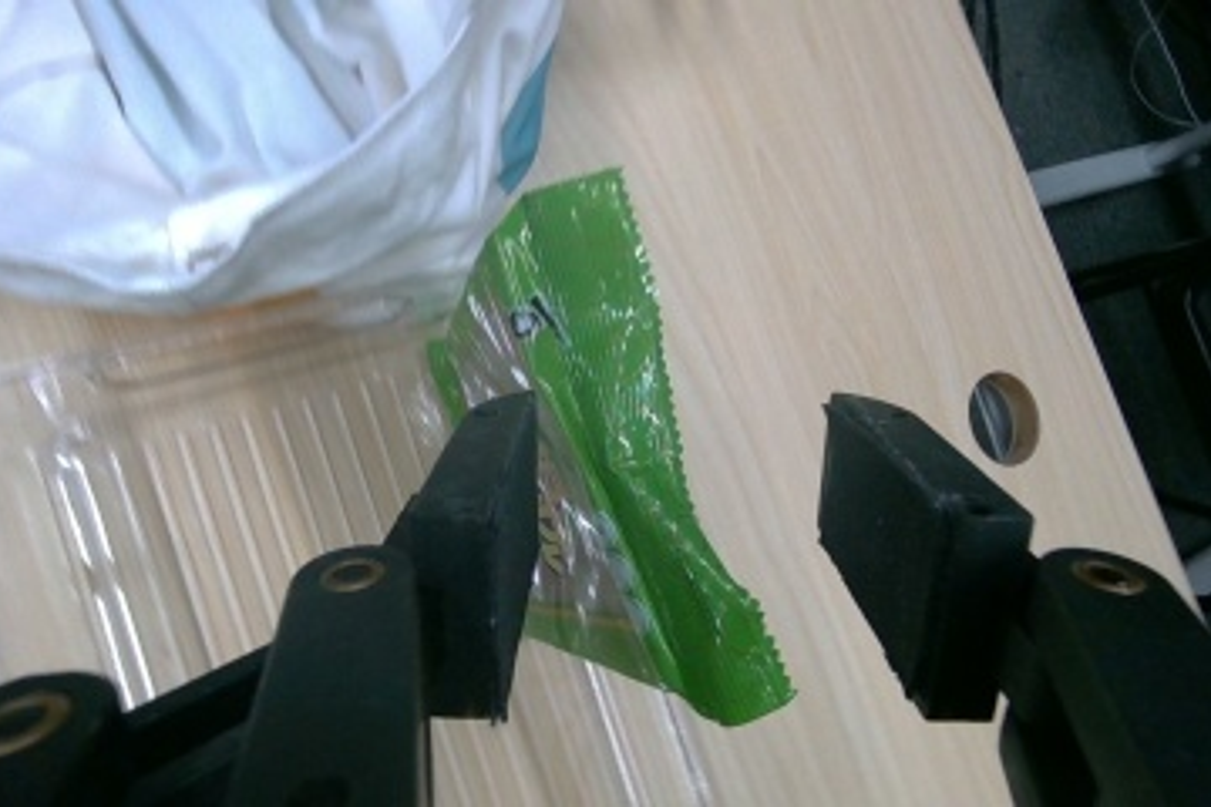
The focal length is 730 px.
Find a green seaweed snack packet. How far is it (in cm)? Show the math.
Location: (640, 606)
Opposite edges: (508, 218), (664, 687)
Size in pixels = √((664 − 508)² + (687 − 218)²) = 494 px
Real size ≈ 10.3 cm
Distance = focal length × real size / size in pixels = 730 × 10.3 / 494 = 15.2 cm
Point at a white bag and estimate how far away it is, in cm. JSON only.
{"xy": [179, 156], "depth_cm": 24.4}
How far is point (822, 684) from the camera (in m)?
0.318
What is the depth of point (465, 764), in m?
0.264
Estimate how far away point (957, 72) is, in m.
0.403
